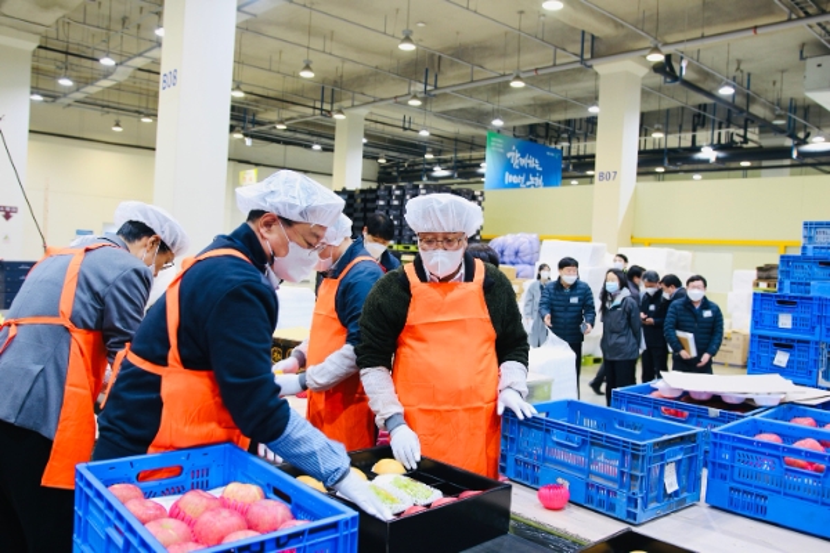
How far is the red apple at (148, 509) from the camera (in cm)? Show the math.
Edge pixels: (128, 510), (166, 510)
Physical span ~ 7.0 cm
Apparent span = 166 - 128 = 38 px
Focal length ~ 650 px
Distance from the camera = focal length * physical span / apparent span = 650 * 7.0 / 38 = 119.7 cm
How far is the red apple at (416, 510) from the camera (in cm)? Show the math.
Edge pixels: (399, 515), (430, 506)
Physical span ~ 7.4 cm
Apparent span = sqrt((430 - 399)**2 + (515 - 506)**2) = 32 px
Distance from the camera = focal length * physical span / apparent span = 650 * 7.4 / 32 = 150.3 cm
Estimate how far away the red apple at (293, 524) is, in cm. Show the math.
Edge pixels: (278, 528), (310, 521)
Physical span ~ 6.0 cm
Apparent span = sqrt((310 - 278)**2 + (528 - 521)**2) = 33 px
Distance from the camera = focal length * physical span / apparent span = 650 * 6.0 / 33 = 118.2 cm
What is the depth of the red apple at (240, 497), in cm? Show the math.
Edge pixels: (220, 497), (265, 497)
Physical span ~ 9.0 cm
Apparent span = 265 - 220 = 45 px
Distance from the camera = focal length * physical span / apparent span = 650 * 9.0 / 45 = 130.0 cm
